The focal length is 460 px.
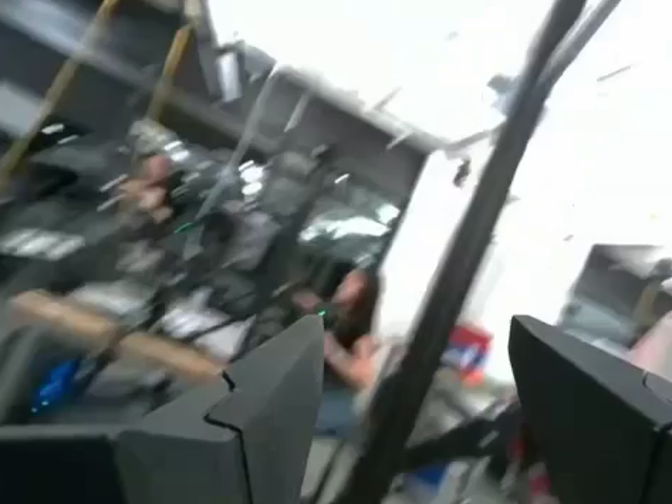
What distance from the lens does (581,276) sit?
368.4 centimetres

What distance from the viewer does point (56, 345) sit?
5.898ft

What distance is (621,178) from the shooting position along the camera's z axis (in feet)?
9.338

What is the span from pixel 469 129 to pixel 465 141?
0.697ft

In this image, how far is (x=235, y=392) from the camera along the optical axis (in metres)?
0.069

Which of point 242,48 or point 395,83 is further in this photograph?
point 242,48

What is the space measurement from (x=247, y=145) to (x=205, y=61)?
29.29 inches

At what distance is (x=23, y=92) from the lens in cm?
382.0

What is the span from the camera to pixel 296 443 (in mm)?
81

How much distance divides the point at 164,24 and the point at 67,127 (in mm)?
1127

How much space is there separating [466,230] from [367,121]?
357.4 cm

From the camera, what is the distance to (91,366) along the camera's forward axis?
2694 mm

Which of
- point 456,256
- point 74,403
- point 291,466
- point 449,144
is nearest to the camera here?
point 291,466

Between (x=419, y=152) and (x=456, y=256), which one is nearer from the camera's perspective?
(x=456, y=256)

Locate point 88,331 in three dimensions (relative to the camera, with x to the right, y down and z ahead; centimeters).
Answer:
(-86.4, 28.0, 168.1)

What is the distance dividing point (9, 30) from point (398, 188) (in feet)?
10.839

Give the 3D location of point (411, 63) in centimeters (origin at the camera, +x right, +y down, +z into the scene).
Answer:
(49.9, -124.0, 298.4)

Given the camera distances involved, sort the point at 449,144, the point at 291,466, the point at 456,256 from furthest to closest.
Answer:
the point at 449,144, the point at 456,256, the point at 291,466

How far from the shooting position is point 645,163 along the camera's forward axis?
103.16 inches

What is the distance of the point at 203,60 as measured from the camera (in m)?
3.812

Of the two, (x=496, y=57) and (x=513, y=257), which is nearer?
(x=496, y=57)

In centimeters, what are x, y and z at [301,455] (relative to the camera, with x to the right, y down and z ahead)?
(-0.6, 3.8, 8.5)

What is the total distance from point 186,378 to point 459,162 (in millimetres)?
2937
